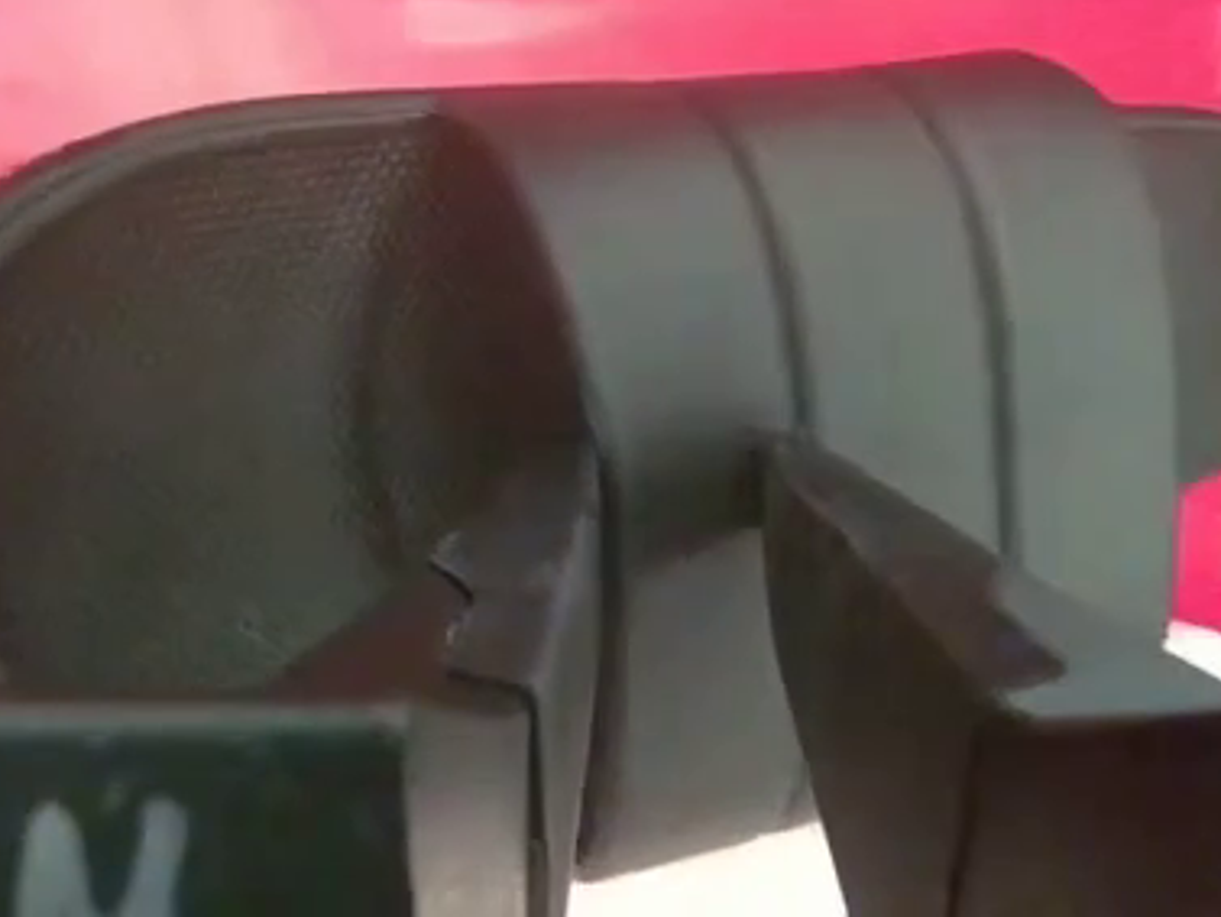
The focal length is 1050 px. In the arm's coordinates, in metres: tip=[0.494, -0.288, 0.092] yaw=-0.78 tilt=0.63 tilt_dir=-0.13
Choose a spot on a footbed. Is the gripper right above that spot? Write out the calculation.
Footbed: pixel (189, 400)
Spot straight below the gripper: (676, 511)
Offset right in the image ≈ -0.040 m
Offset up in the image ≈ 0.011 m
Image right, in the arm's axes = (cos(yaw), sin(yaw)) = (cos(-0.78), sin(-0.78)) = (0.711, -0.703)
Image up, in the arm's axes = (-sin(yaw), cos(yaw)) = (0.703, 0.711)
Move = offset right × image right + offset up × image up = -0.040 × (0.711, -0.703) + 0.011 × (0.703, 0.711) = (-0.021, 0.036) m
Target = tip + move = (0.494, -0.288) + (-0.021, 0.036) = (0.473, -0.252) m
Length of the move = √((-0.021)² + 0.036²) = 0.042 m
Lined up (within 0.02 m)? 0.042 ≥ 0.02, so no
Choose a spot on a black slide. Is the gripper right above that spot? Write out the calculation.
Black slide: pixel (510, 335)
Spot straight below the gripper: (676, 511)
Offset right in the image ≈ -0.013 m
Offset up in the image ≈ 0.018 m
Image right, in the arm's axes = (cos(yaw), sin(yaw)) = (cos(-0.78), sin(-0.78)) = (0.711, -0.703)
Image up, in the arm's axes = (-sin(yaw), cos(yaw)) = (0.703, 0.711)
Move = offset right × image right + offset up × image up = -0.013 × (0.711, -0.703) + 0.018 × (0.703, 0.711) = (0.003, 0.022) m
Target = tip + move = (0.494, -0.288) + (0.003, 0.022) = (0.497, -0.266) m
Length of the move = √(0.003² + 0.022²) = 0.022 m
Lined up (within 0.02 m)? 0.022 ≥ 0.02, so no
